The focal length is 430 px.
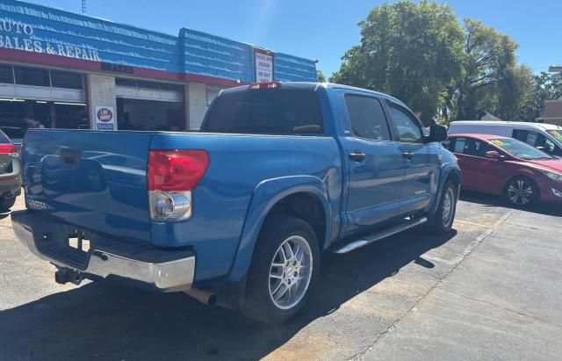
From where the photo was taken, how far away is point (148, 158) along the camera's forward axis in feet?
8.44

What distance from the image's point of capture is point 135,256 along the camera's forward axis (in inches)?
100

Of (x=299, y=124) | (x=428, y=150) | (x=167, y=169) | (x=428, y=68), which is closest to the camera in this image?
(x=167, y=169)

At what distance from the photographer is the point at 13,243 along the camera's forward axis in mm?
5332

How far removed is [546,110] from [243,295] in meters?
46.1

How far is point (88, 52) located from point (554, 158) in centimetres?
1206

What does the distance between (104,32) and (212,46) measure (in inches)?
168

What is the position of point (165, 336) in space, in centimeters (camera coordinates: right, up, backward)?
(-87, -117, -324)

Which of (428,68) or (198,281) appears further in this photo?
(428,68)

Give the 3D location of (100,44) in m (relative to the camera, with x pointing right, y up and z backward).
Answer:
(-5.08, 3.83, -12.17)

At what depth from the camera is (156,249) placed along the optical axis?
261 centimetres

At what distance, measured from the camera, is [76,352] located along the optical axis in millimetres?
2979

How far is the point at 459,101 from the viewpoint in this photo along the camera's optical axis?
4159 centimetres

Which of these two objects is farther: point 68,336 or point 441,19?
point 441,19

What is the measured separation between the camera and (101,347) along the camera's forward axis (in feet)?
10.0

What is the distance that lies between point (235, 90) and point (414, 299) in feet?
9.31

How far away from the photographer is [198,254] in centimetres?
267

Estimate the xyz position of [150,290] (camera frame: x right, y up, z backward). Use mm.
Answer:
(-777, -654, -2576)

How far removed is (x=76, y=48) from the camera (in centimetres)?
1158

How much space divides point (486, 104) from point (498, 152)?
36.8 metres

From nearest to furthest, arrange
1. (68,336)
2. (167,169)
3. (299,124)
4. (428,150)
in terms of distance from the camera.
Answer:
(167,169)
(68,336)
(299,124)
(428,150)

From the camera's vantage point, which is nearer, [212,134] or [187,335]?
[212,134]

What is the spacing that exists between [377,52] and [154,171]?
3158 cm
